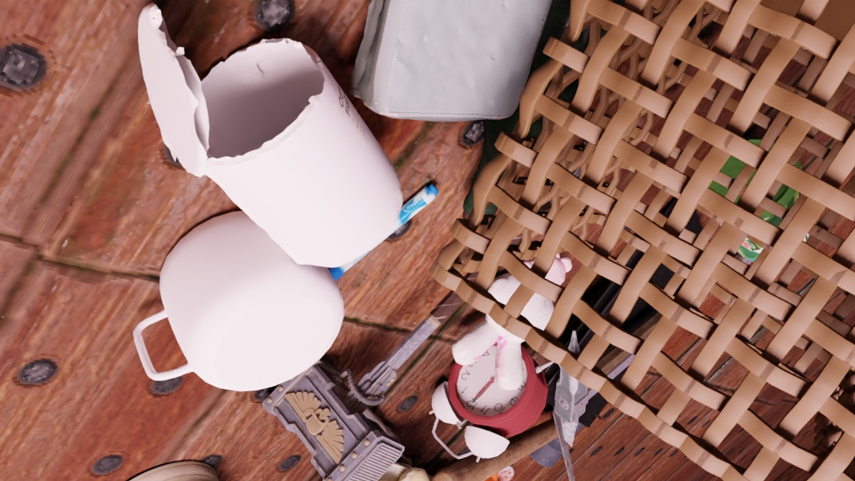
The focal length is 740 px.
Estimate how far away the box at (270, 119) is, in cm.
34.9
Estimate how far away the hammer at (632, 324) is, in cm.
73.7
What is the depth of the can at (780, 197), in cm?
70.2
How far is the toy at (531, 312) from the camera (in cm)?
62.5
